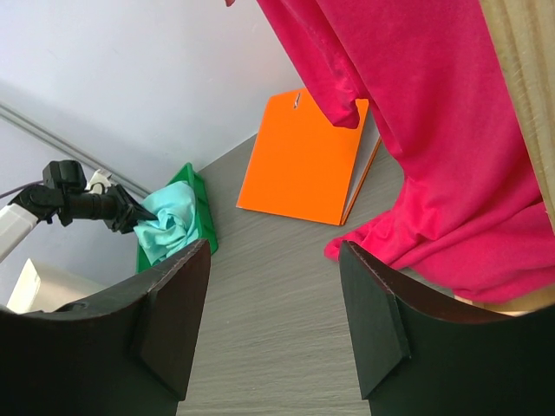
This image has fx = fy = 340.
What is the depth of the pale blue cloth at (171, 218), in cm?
81.8
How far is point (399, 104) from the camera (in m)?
0.333
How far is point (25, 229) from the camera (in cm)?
58.7
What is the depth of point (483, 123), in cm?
26.0
